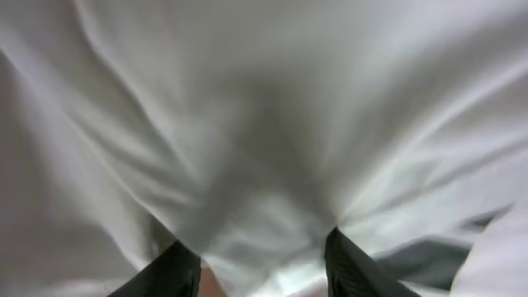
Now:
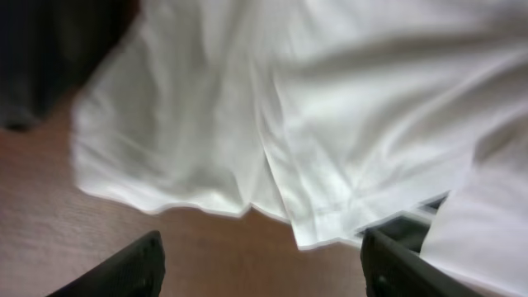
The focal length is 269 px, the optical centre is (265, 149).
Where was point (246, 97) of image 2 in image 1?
[88, 60]
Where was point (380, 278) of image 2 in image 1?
on the gripper
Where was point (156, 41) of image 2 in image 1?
out of view
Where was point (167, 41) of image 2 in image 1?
out of view
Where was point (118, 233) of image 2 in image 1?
out of view
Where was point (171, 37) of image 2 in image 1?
out of view
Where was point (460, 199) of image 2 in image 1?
out of view
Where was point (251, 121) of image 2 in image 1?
[118, 110]
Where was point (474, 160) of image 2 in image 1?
out of view
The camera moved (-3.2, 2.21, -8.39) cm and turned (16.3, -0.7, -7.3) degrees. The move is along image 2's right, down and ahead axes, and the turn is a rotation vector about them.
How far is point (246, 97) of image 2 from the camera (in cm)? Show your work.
Match in image 1: (88, 60)
Lens distortion: small
Without the rotation = (88, 60) rotated by (-16.3, 0.7, 7.3) degrees = (110, 120)
Disparity in x = 110 − 246 = -136 px
Pixels from centre = 110 − 265 = -155 px
Depth = (focal length × move right − pixels from centre × move ahead) ÷ disparity = (269 × (-3.2) − (-155) × (-8.39)) ÷ (-136) = (-860.8 − 1300.45) ÷ (-136) = -2161.25 ÷ (-136) = 15.9 cm
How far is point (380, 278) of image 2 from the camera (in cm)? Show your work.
Match in image 1: it moves with the camera, so can't triangulate
Estimated depth ≈ 8.2 cm
